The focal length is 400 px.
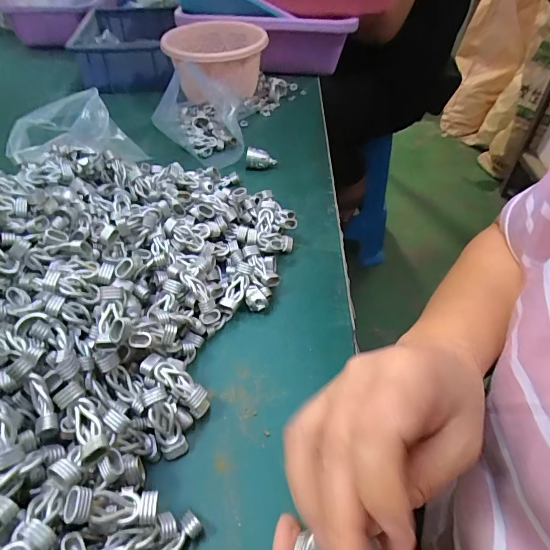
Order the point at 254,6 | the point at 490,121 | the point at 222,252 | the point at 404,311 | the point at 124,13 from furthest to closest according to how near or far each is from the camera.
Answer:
the point at 490,121
the point at 404,311
the point at 124,13
the point at 254,6
the point at 222,252

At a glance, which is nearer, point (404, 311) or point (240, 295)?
point (240, 295)

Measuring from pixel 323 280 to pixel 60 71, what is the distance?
28.92 inches

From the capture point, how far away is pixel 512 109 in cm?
162.5

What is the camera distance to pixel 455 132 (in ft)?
6.207

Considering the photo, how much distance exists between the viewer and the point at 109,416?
22.2 cm

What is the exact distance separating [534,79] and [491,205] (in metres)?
0.444

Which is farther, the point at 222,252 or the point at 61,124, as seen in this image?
the point at 61,124

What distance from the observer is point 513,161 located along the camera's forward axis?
1549 mm

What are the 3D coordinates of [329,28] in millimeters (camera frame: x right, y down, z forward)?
(81, -366, 618)

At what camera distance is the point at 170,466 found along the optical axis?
244 mm

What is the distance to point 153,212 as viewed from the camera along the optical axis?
342mm

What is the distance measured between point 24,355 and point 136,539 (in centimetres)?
12.0

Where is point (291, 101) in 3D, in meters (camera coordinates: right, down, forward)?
(0.025, -0.266, 0.634)

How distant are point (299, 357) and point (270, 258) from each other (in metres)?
0.098

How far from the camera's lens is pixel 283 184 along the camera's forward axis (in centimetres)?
48.2

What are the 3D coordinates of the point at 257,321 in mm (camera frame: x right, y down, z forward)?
(-14, 39, 335)

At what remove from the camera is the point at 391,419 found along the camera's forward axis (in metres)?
0.150

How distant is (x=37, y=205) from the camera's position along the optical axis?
1.050 ft

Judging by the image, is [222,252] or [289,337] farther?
[222,252]

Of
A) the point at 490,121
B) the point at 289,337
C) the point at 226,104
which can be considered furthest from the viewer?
the point at 490,121

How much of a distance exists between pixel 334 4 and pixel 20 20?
65.6cm

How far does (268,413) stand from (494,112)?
5.963 feet
